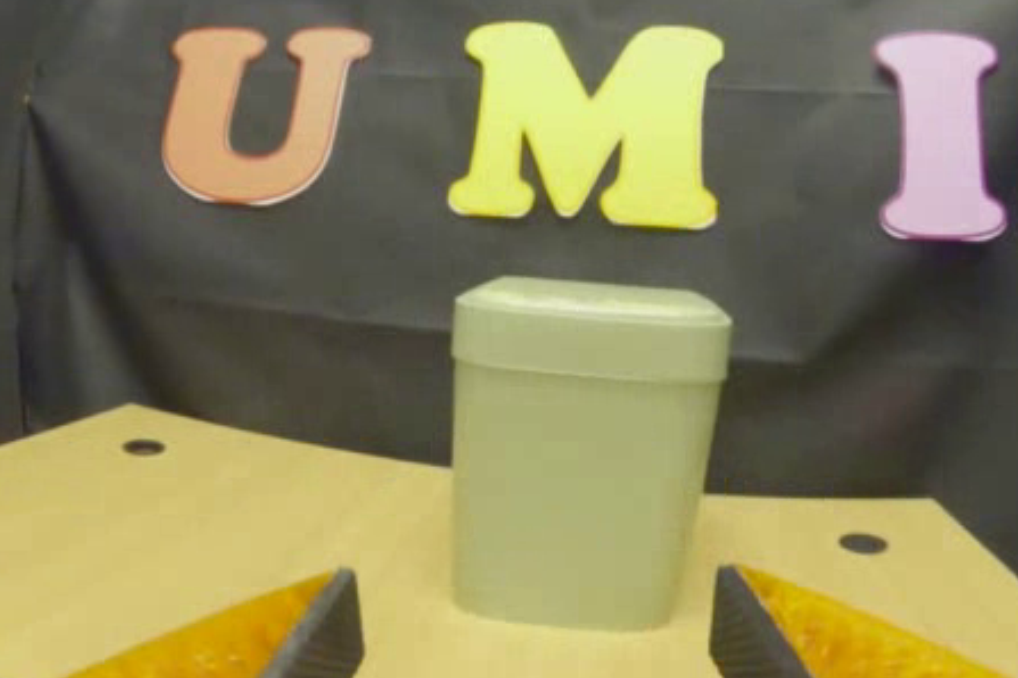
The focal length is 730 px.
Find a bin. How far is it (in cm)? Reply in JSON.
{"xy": [584, 460], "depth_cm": 51.1}
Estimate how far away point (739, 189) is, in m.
0.908
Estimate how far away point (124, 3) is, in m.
0.983
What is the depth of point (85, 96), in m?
0.970
